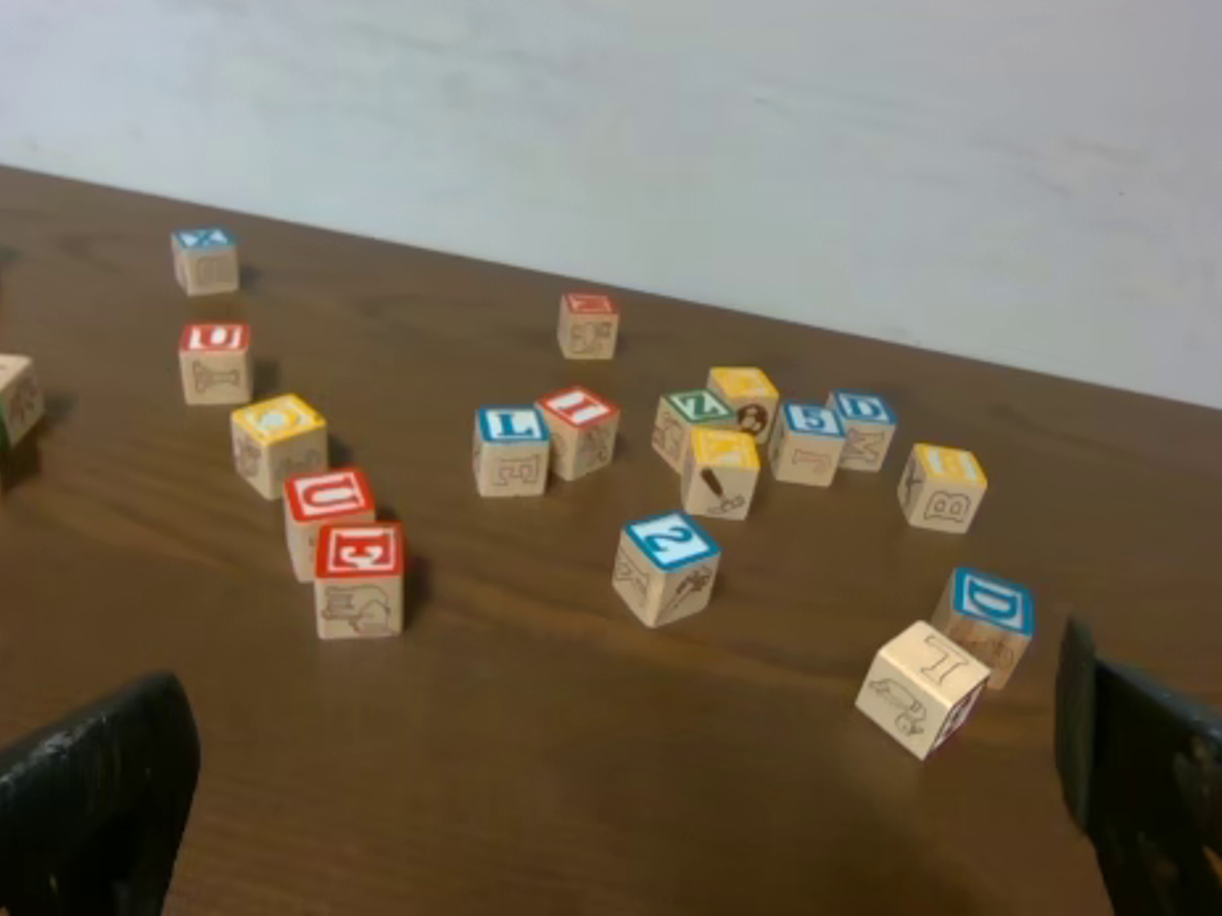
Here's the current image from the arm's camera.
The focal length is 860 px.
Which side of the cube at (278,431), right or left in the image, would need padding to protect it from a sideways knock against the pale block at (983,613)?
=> right
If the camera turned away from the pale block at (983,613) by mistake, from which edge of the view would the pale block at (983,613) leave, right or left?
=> right
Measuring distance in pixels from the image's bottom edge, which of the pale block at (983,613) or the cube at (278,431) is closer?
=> the pale block
